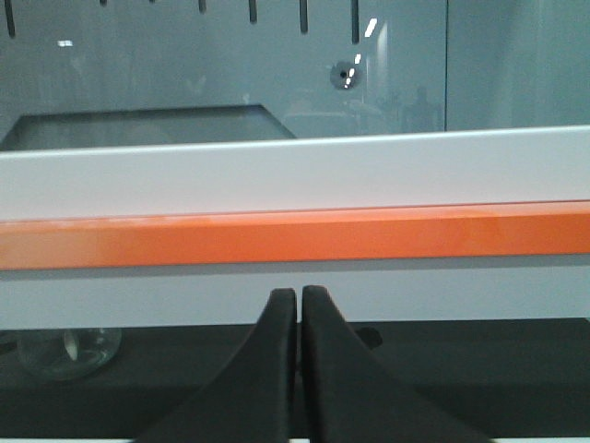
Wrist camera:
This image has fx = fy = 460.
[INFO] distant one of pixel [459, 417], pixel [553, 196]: pixel [459, 417]
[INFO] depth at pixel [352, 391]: 72 millimeters
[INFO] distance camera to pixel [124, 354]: 422 millimeters
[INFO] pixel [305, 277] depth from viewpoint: 236 millimeters
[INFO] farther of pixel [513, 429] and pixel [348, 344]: pixel [513, 429]
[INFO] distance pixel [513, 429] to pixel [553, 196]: 172 millimeters
